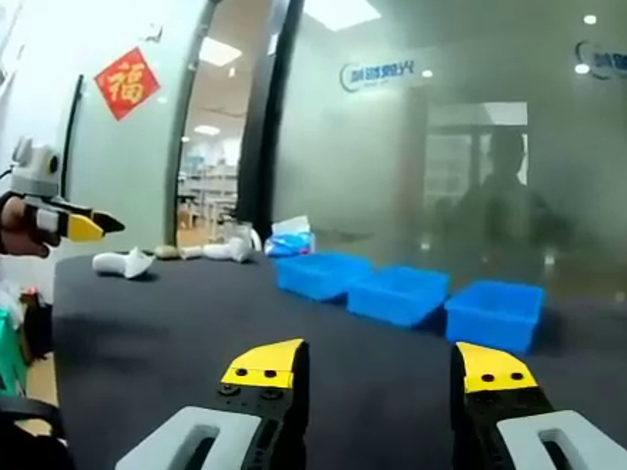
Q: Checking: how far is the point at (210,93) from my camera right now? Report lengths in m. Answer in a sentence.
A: The point at (210,93) lies at roughly 1.516 metres from the camera.
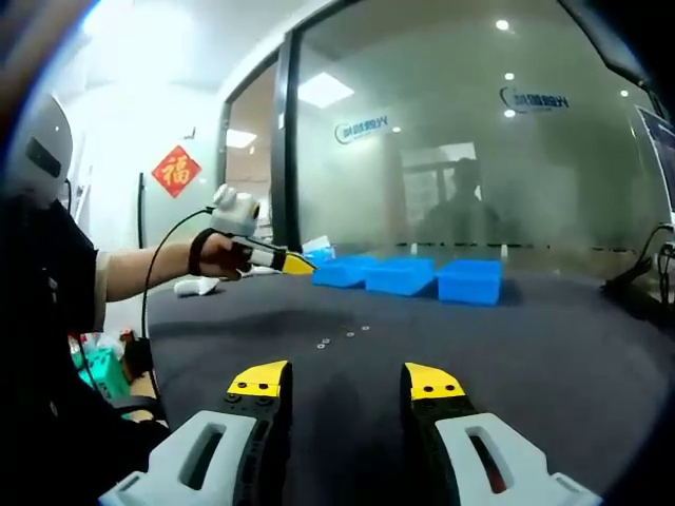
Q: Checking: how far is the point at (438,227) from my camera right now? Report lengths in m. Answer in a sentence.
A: The point at (438,227) lies at roughly 0.643 metres from the camera.
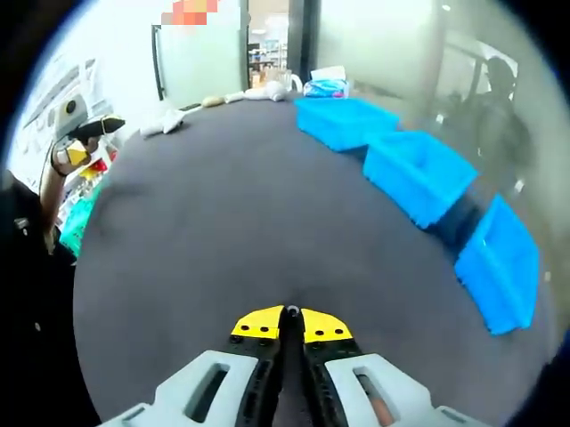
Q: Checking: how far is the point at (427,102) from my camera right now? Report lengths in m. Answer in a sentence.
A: The point at (427,102) lies at roughly 0.297 metres from the camera.
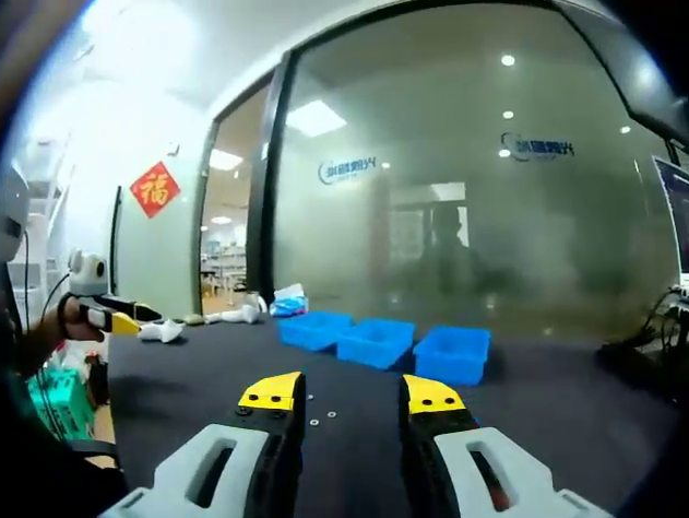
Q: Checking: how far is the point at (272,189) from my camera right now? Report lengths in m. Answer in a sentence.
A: The point at (272,189) lies at roughly 1.008 metres from the camera.
